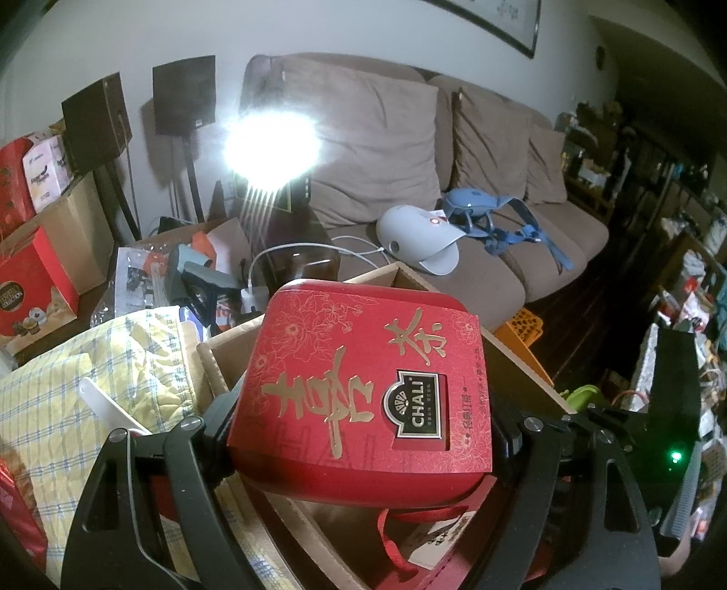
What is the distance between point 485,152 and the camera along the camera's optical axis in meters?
0.97

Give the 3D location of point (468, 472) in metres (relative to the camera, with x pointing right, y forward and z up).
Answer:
(0.029, 0.060, -0.049)

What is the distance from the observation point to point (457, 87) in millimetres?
860

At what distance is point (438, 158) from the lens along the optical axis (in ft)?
3.11

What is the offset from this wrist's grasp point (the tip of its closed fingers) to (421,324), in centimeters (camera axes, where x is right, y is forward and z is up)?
(2.0, -4.0, 2.4)

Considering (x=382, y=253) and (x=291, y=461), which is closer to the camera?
(x=291, y=461)

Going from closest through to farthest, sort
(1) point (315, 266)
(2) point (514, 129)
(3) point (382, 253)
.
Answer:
(1) point (315, 266)
(3) point (382, 253)
(2) point (514, 129)

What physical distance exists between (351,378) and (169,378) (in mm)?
225

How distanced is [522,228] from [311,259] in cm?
77.7

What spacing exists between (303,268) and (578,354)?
1357mm

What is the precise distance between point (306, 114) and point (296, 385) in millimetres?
752

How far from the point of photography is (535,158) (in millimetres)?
1149

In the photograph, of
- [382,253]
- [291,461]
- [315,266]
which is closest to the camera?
[291,461]

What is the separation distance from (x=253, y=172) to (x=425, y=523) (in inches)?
21.00

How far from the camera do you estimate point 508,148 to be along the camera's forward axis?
3.352 ft

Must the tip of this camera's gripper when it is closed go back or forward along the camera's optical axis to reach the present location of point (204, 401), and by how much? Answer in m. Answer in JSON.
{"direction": "forward", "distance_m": 0.074}

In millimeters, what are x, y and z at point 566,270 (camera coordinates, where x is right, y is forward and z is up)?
(732, 804, 75)

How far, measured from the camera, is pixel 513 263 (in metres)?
0.77

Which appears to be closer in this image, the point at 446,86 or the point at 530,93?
the point at 446,86

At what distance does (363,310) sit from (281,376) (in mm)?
34

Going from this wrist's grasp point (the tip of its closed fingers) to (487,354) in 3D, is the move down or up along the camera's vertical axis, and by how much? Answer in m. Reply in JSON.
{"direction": "down", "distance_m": 0.028}

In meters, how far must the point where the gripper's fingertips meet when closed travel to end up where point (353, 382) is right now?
0.06

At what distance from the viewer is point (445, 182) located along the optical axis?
1018 mm

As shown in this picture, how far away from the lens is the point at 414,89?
757 mm

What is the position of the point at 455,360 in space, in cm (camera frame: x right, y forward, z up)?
(3.0, 8.3, -2.1)

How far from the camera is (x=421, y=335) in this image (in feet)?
0.29

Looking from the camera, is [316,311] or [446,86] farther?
[446,86]
